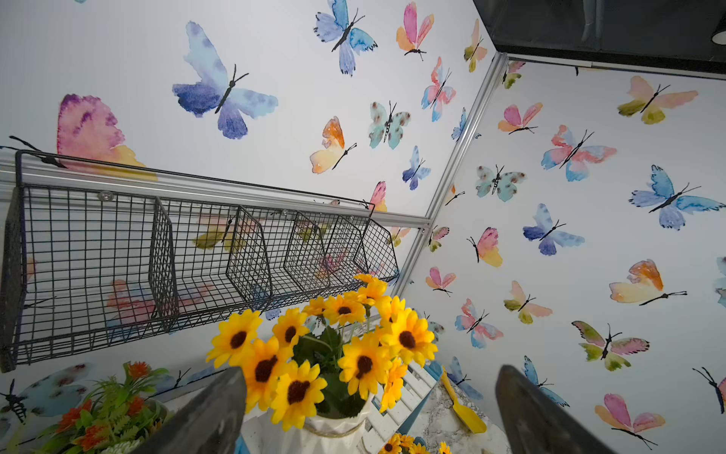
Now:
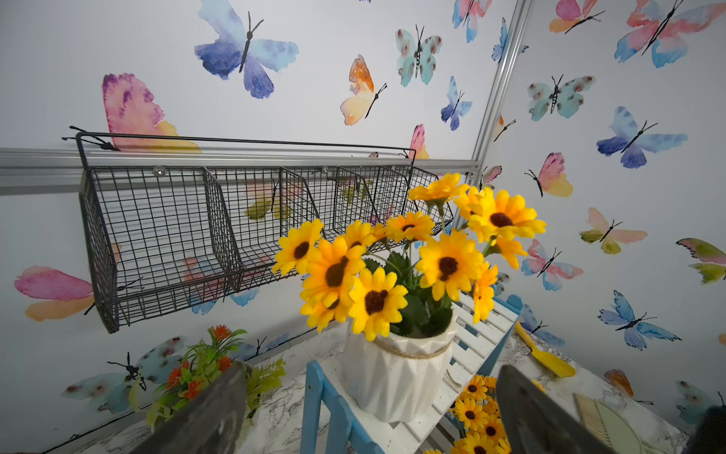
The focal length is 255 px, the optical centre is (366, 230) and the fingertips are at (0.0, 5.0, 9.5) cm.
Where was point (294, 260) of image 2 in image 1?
[229, 351]
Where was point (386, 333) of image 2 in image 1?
[301, 425]
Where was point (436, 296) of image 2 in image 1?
[350, 391]
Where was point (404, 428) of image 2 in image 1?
out of view
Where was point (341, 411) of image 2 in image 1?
out of view
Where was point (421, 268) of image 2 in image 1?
[342, 364]
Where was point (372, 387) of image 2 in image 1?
out of view
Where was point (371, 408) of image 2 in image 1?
out of view
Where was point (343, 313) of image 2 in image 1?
[266, 404]
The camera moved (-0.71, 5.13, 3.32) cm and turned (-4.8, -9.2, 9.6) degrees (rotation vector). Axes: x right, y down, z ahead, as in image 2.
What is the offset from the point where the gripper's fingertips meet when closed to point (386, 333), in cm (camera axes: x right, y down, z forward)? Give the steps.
Same point in image 1: (301, 425)
Lens distortion: small, but non-square pixels can throw off triangulation
Depth: about 13.8 cm
Right of the camera: about 1.1 cm
Down from the camera: about 5.2 cm
From the fingertips = (right, down, depth) - fingertips = (1.1, 5.2, 13.8) - (0.0, 5.0, 9.5) = (1.1, 0.2, 4.3) cm
Between the fingers? no
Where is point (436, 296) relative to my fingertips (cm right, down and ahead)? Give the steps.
Same point in image 1: (350, 391)
Lens distortion: small, but non-square pixels can throw off triangulation
Depth: about 15.0 cm
Right of the camera: about 4.1 cm
Down from the camera: about 3.6 cm
From the fingertips = (right, down, depth) - fingertips = (4.1, 3.6, 15.0) - (0.0, 5.0, 9.5) = (4.1, -1.4, 5.5) cm
Between the fingers? no
